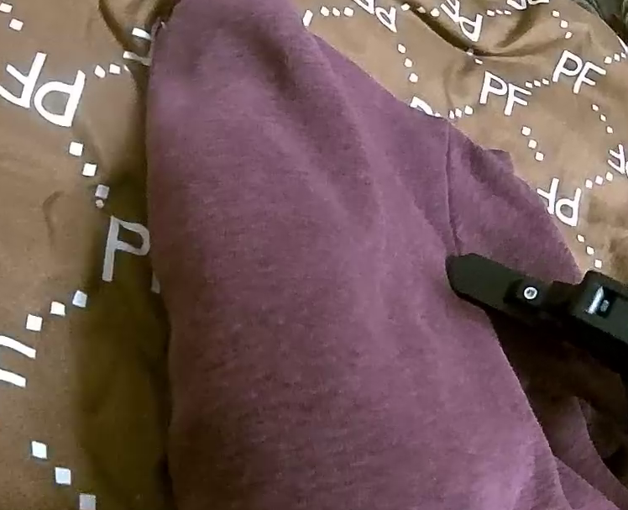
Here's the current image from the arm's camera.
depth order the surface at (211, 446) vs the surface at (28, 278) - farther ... the surface at (28, 278)
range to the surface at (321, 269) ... 15.2 centimeters
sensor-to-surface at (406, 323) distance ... 16.6 centimeters
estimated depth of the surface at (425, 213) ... 22.6 centimeters
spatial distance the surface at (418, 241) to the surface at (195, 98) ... 8.7 centimeters
